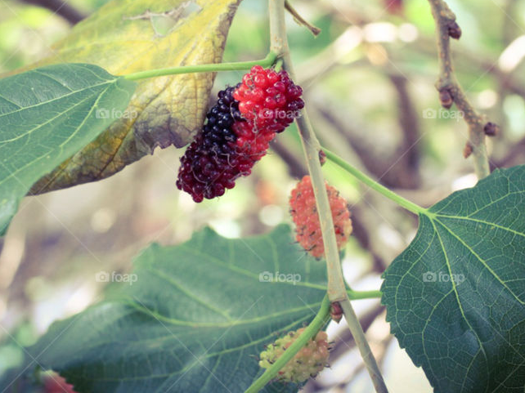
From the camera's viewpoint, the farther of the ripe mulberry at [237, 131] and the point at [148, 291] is the point at [148, 291].
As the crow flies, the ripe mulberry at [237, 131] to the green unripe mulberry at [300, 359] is 0.04 m.
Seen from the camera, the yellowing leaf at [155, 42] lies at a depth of 0.14 m.
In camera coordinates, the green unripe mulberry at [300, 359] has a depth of 0.13 m.
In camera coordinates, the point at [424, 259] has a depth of 0.13 m.
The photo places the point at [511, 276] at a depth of 0.12 m.
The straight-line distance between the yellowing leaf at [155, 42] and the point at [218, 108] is 0.02 m.
